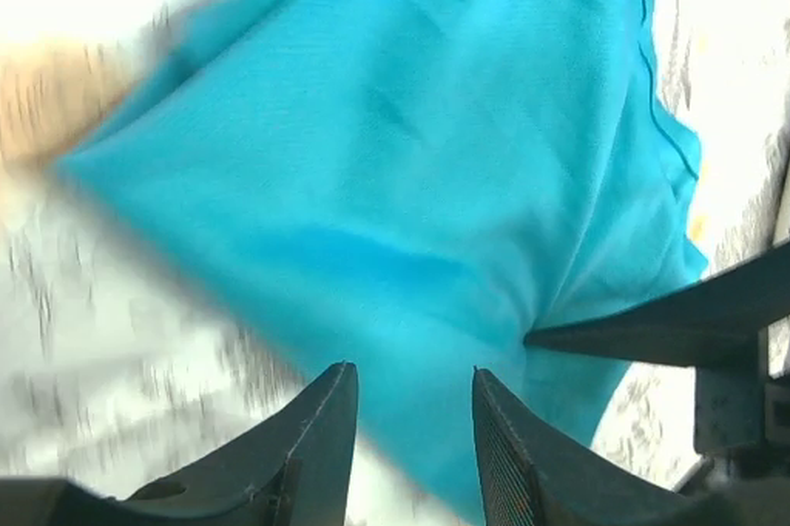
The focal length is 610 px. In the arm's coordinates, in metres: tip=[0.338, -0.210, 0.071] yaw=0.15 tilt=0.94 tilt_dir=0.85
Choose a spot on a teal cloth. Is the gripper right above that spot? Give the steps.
Teal cloth: at (408, 151)
Going straight down, the gripper lands at: (296, 332)
Gap right in the picture ~ 0.044 m
Gap up in the picture ~ 0.050 m
Picture right, in the arm's axes = (cos(yaw), sin(yaw)) = (cos(0.15), sin(0.15)) = (0.989, 0.149)
Picture up, in the arm's axes = (-sin(yaw), cos(yaw)) = (-0.149, 0.989)
Move = gap right * picture right + gap up * picture up = 0.044 * (0.989, 0.149) + 0.050 * (-0.149, 0.989) = (0.036, 0.056) m
Goal = tip + move = (0.338, -0.210) + (0.036, 0.056) = (0.374, -0.154) m
Length of the move = sqrt(0.036**2 + 0.056**2) = 0.067 m
Lined up (within 0.02 m)? 0.067 >= 0.02, so no
